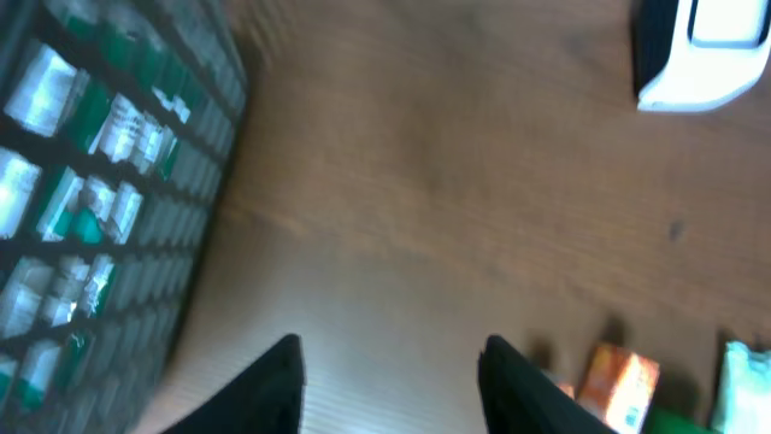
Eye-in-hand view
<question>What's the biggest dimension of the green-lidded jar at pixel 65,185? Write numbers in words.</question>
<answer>three centimetres</answer>
